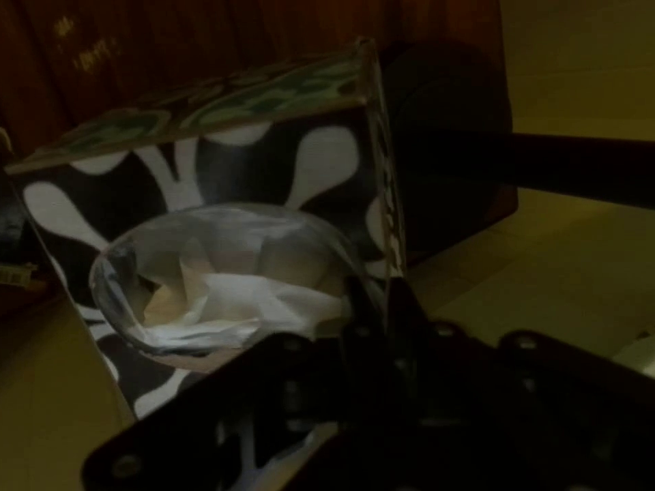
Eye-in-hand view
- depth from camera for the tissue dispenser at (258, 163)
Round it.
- 14 centimeters
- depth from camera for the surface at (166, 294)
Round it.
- 16 centimeters
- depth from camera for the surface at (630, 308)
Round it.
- 36 centimeters
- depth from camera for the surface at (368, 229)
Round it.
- 15 centimeters
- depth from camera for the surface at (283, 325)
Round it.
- 16 centimeters
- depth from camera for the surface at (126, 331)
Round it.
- 17 centimeters
